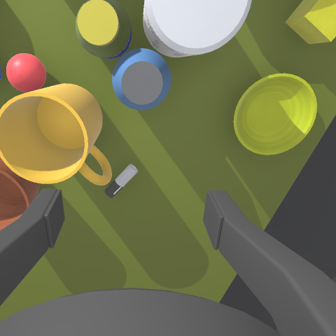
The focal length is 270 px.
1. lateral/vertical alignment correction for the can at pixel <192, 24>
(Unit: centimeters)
Right by 4.0 cm, up by 8.6 cm.
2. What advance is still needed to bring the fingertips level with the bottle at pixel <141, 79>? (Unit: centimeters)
8.6 cm.
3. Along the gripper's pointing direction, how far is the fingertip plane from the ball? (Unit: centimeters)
16.8 cm.
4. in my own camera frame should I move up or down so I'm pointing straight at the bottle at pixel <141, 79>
Up.
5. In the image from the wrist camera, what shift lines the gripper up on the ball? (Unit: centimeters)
Left by 10.9 cm, up by 4.7 cm.
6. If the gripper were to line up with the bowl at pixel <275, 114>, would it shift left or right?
Right.
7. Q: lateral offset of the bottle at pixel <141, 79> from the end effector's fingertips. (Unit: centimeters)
Right by 0.5 cm.
